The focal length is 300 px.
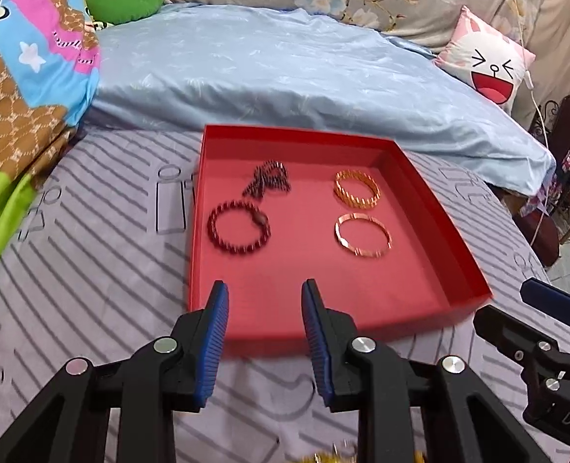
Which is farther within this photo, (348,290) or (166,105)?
(166,105)

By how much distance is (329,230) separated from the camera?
0.997 ft

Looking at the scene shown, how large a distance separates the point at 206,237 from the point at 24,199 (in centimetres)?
23.8

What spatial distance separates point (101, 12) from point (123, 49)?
0.38m

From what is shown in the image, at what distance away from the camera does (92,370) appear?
63 millimetres

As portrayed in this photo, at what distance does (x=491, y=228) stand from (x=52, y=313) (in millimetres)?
516

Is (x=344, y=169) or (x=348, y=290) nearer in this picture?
(x=348, y=290)

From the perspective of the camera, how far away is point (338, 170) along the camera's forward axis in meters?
0.37

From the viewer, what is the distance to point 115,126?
1.404 ft

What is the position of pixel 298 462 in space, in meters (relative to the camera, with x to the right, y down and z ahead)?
(0.012, 0.154, 0.158)

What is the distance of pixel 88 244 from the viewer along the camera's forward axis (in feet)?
0.77

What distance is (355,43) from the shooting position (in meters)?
0.83

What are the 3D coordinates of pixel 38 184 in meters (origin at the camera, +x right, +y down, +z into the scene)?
(-0.309, -0.053, 0.282)

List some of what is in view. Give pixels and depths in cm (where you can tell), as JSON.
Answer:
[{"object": "red tray", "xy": [450, 264], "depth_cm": 26.6}, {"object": "dark red bead bracelet", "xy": [239, 229]}, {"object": "wide gold bangle", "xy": [357, 188]}, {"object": "dark beaded string", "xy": [269, 180]}, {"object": "pink face pillow", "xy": [490, 62], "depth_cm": 83.2}, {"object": "light blue quilt", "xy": [288, 72], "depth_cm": 51.0}]

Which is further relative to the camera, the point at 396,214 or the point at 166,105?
the point at 166,105

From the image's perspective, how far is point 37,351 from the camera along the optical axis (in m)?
0.16

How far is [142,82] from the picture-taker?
0.40m

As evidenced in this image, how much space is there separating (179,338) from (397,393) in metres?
0.06
